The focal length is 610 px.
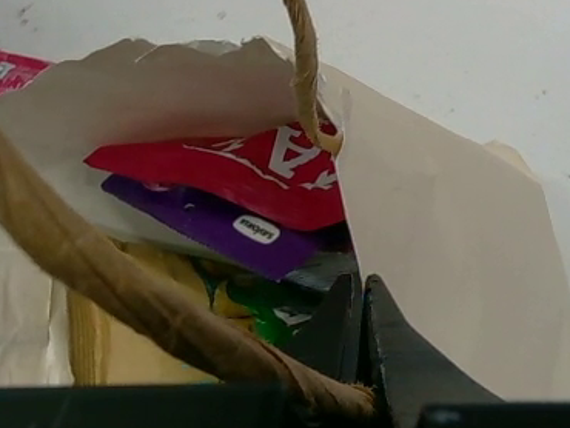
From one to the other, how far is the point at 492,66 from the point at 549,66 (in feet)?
0.17

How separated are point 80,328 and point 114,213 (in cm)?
5.6

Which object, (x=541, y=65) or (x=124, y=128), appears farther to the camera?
(x=541, y=65)

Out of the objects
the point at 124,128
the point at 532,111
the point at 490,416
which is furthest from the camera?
the point at 532,111

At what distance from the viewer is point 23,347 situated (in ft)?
0.96

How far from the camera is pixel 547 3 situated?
1.786ft

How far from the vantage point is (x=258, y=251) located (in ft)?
0.85

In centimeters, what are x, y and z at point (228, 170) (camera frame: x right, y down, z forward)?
(-2.3, -1.9, 26.3)

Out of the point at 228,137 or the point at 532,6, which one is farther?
the point at 532,6

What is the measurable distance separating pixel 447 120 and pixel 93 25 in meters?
0.33

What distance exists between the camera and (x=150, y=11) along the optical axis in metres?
0.58

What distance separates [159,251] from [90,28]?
34.2 cm

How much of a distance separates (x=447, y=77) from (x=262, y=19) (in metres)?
0.18

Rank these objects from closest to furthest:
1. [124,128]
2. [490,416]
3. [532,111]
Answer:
[490,416] < [124,128] < [532,111]

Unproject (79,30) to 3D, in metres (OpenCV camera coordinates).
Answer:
(-0.185, -0.168, 0.575)

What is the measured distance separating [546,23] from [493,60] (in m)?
0.07

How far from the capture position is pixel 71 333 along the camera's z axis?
0.30 metres

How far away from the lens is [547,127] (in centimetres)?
49.7

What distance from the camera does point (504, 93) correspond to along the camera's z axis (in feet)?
1.68

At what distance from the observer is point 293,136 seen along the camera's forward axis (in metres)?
0.26

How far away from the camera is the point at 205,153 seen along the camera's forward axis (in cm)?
26.7

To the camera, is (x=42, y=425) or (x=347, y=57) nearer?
(x=42, y=425)

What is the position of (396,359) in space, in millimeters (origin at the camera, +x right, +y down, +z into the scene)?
(17, 22, 89)
